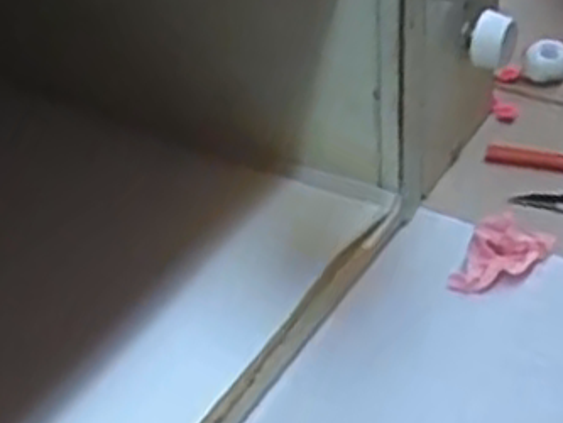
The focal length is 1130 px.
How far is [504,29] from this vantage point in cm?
49.0

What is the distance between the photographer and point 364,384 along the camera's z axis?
1.418 ft

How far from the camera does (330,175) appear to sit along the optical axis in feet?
1.602

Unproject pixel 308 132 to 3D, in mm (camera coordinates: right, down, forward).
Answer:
(12, -34, 485)

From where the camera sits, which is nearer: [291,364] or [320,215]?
[291,364]

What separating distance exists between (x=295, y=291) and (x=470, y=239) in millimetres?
82

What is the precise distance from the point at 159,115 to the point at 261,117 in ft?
0.175

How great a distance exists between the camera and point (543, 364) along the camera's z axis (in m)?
0.429

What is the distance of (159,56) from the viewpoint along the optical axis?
1.657 ft

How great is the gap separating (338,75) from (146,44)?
0.316 feet

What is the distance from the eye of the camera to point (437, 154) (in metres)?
0.520

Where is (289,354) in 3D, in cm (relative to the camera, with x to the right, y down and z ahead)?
(0.3, 5.4, 42.7)

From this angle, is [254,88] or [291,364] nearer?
[291,364]

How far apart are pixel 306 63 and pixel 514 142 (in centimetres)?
12.5

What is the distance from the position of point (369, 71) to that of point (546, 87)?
0.161 meters

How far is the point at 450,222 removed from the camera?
49.4 cm

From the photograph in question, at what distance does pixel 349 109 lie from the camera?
46.8 centimetres

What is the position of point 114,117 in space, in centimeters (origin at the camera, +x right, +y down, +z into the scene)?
(-7.8, -4.4, 52.8)

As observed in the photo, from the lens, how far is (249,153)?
50.4cm

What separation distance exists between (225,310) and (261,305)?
0.018 meters
